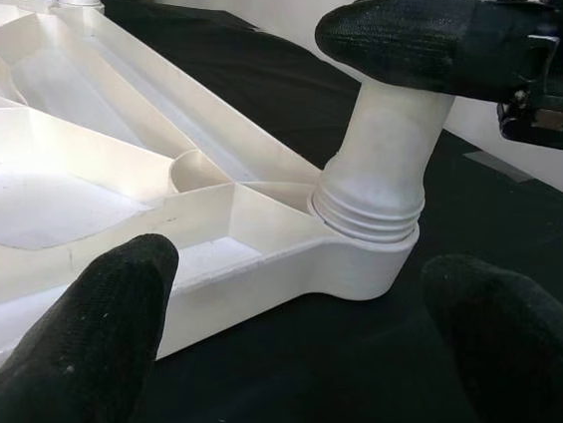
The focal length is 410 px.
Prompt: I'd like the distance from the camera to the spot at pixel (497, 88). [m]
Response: 0.125

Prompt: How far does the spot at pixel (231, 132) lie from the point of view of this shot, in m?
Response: 0.275

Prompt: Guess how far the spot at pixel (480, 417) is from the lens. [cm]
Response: 7.9

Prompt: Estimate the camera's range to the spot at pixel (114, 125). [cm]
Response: 28.8

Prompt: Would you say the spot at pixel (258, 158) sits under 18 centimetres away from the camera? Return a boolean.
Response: false

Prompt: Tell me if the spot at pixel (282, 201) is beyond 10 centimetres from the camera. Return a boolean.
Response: true

